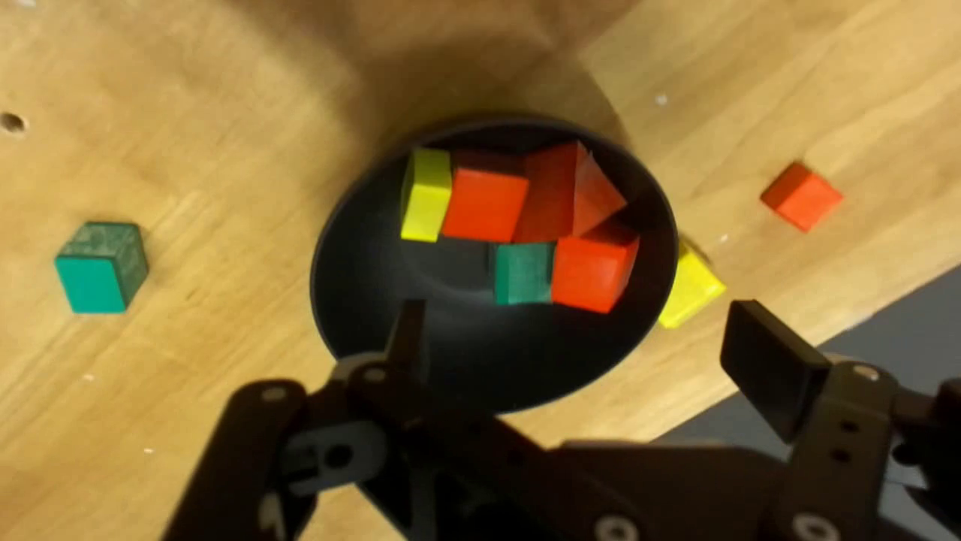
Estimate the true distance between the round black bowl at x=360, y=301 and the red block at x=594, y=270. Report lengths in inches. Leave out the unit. 4.9
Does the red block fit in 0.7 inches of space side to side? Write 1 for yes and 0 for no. 0
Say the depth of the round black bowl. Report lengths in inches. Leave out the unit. 11.6
